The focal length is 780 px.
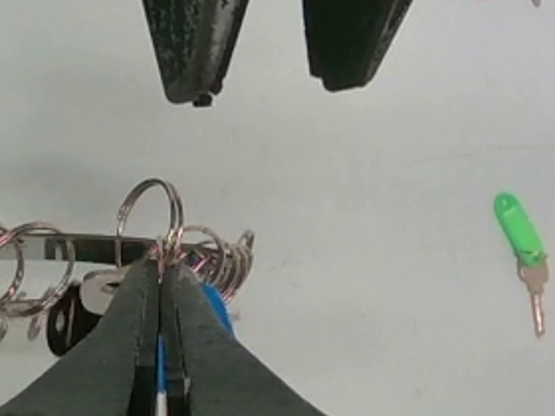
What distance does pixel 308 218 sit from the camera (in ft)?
1.394

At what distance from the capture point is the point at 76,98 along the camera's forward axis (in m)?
0.367

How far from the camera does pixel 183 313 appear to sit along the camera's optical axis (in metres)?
0.113

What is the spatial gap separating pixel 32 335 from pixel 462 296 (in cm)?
25.6

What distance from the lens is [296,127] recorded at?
43.4 cm

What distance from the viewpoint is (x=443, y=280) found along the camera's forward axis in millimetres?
466

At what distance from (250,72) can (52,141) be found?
0.122 meters

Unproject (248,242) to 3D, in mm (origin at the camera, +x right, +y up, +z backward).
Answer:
(-15, -17, -389)

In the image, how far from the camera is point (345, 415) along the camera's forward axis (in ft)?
1.352

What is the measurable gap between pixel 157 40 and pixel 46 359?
0.813 ft

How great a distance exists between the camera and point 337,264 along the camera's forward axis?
1.409ft

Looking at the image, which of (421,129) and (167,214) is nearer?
(167,214)

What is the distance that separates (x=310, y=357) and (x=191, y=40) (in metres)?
0.309

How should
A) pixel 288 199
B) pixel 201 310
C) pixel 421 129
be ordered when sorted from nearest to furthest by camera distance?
pixel 201 310
pixel 288 199
pixel 421 129

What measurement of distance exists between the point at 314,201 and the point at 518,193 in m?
0.156

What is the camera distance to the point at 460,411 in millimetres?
452

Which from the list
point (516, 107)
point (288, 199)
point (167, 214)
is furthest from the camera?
point (516, 107)

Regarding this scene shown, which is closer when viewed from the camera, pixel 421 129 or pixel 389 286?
pixel 389 286

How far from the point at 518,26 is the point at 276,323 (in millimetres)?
285

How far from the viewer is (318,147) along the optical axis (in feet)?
1.438

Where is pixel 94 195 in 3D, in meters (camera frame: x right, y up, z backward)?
(-0.087, 0.006, -0.362)

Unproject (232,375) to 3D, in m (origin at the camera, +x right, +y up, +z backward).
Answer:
(-0.005, -0.020, -0.091)

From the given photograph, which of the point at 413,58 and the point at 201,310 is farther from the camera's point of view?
the point at 413,58
